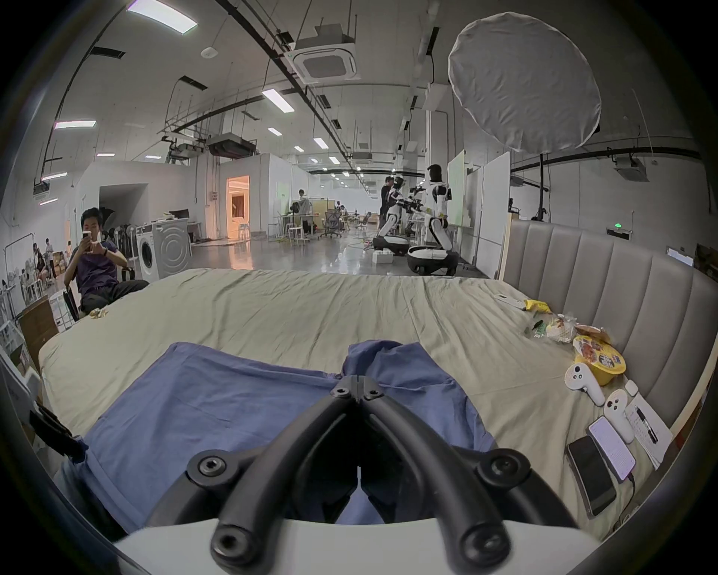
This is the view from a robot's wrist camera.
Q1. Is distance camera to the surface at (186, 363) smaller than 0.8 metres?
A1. yes

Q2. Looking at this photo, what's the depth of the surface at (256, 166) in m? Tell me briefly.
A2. I'd estimate 5.77 metres.

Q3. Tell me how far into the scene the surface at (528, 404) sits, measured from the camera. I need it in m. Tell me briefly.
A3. The surface at (528, 404) sits about 0.27 metres away.

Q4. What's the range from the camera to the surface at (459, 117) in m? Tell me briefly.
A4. Estimated at 4.34 metres.

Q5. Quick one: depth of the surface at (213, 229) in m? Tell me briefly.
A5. That's 6.01 metres.

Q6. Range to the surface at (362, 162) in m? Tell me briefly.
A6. Roughly 6.61 metres.

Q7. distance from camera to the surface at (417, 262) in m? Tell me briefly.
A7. Maybe 2.78 metres.

